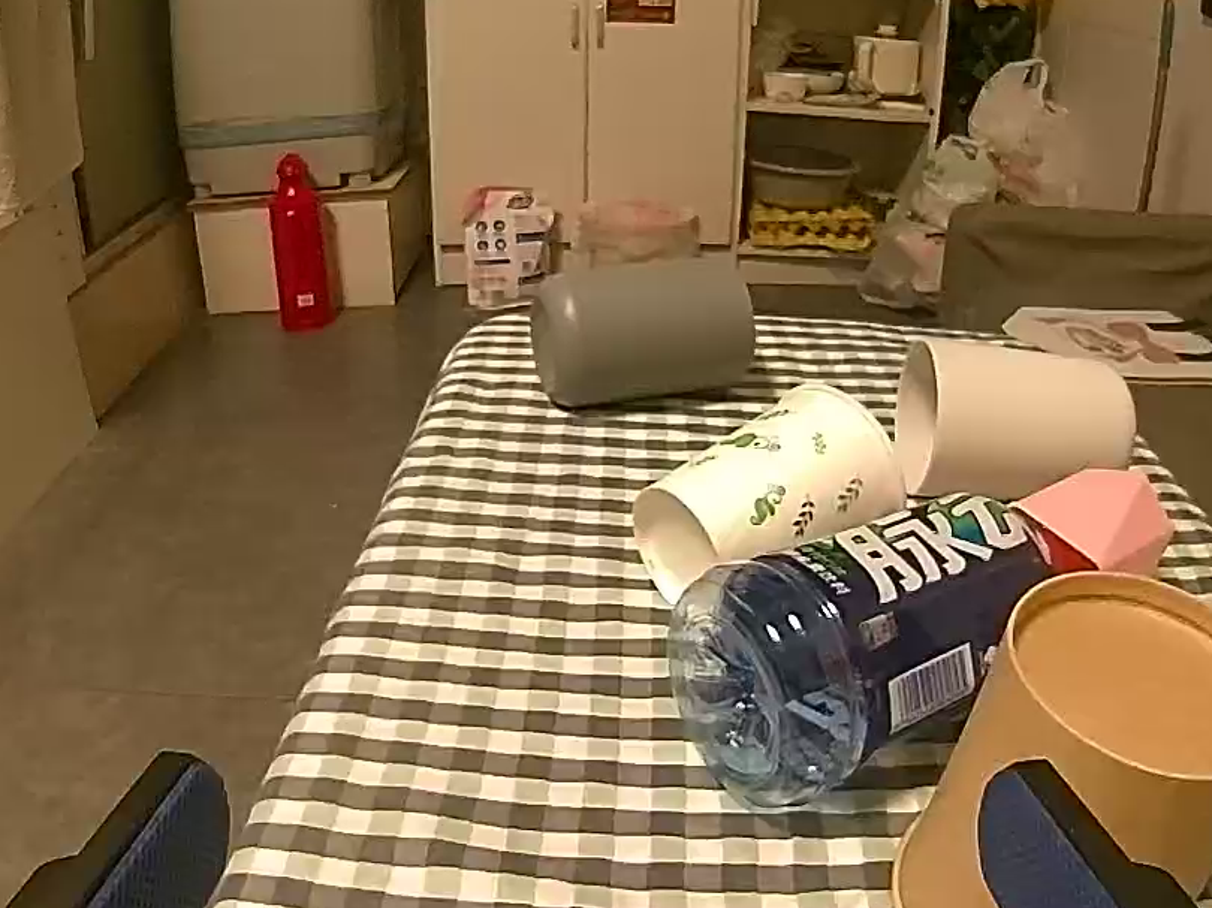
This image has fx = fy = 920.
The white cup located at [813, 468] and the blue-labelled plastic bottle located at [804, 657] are 0.094 metres apart.
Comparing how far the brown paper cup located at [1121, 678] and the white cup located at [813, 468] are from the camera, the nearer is the brown paper cup.
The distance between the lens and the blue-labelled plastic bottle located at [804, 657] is 0.230 metres.
